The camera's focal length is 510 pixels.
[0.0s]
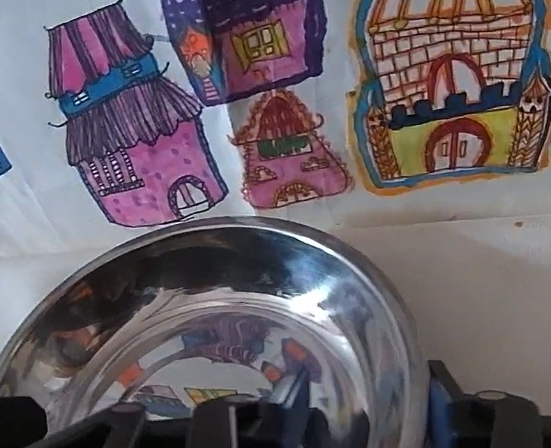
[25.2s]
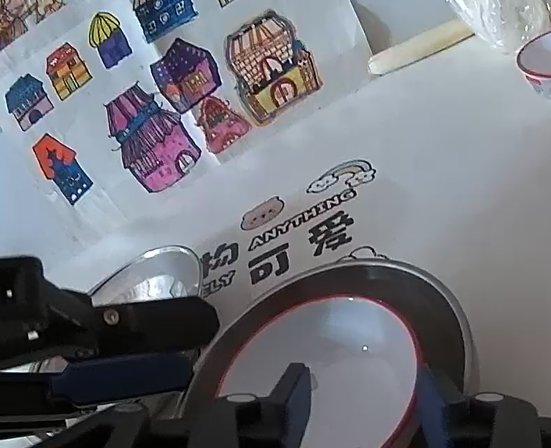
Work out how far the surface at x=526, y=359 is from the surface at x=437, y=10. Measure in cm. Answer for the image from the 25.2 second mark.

41.4 cm

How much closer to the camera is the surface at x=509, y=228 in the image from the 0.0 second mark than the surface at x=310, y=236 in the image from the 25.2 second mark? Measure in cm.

16.0 cm

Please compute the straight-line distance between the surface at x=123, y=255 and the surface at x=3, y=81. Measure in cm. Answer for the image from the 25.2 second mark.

22.2 cm

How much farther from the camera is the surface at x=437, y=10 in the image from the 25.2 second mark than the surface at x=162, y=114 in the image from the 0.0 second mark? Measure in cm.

27.5 cm

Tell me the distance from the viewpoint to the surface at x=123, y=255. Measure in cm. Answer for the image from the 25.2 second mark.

50.2 cm

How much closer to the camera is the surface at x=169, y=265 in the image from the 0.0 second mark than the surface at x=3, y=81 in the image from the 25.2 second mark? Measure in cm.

26.9 cm

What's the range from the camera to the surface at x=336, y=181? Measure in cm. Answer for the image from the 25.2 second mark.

40.3 cm

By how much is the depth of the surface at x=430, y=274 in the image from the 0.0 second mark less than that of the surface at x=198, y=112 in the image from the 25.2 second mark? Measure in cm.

32.1 cm

